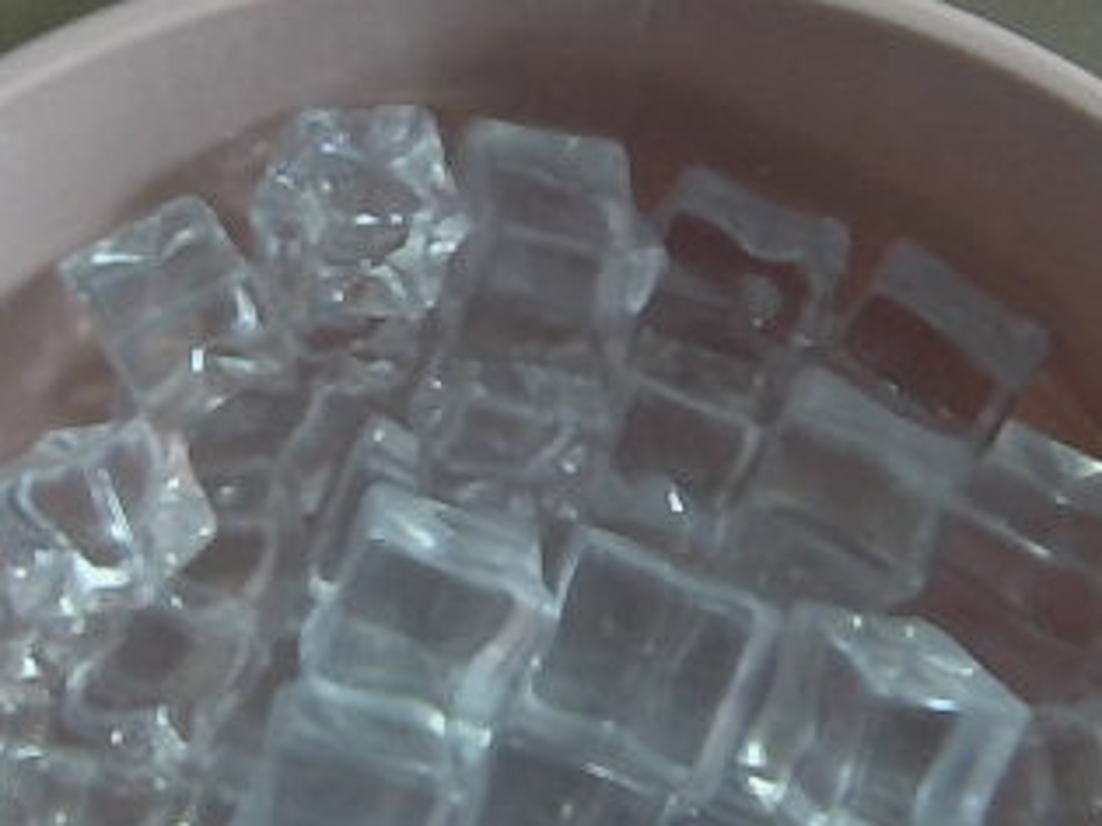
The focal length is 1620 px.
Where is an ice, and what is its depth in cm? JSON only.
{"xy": [879, 743], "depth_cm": 18.8}
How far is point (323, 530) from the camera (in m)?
0.192
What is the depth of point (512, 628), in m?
0.188
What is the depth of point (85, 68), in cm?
14.5
